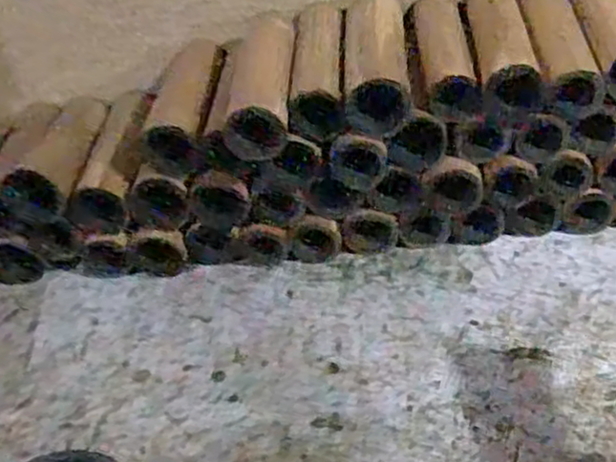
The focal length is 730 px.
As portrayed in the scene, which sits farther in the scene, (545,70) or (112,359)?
(112,359)

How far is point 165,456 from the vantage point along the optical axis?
60.1cm

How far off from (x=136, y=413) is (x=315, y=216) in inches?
9.69

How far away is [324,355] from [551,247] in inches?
10.13

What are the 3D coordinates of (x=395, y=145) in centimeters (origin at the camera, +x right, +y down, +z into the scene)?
(8.2, -7.8, 67.7)

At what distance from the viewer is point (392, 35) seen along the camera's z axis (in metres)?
0.70

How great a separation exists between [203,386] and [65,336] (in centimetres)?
16.0

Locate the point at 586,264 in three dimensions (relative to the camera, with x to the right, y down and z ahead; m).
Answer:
(0.273, 0.032, 0.681)

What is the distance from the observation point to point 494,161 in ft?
2.25

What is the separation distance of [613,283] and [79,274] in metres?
0.54

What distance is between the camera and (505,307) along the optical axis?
0.66 meters

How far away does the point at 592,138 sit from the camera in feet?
2.17

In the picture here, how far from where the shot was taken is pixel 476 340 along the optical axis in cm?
63.8

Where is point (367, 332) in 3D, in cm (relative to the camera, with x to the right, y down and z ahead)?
(5.5, 9.5, 66.8)

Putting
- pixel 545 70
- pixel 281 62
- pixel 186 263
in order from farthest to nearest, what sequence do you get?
pixel 186 263 → pixel 281 62 → pixel 545 70

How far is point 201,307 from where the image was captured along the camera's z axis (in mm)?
738

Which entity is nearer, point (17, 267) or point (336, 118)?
point (336, 118)

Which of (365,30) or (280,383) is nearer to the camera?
(280,383)

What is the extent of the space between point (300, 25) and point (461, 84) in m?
0.19

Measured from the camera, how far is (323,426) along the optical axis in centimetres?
59.8

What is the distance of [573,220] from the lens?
71.7 cm

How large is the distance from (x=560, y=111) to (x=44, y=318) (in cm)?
53.2

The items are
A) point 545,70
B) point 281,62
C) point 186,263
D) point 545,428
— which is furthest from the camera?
point 186,263
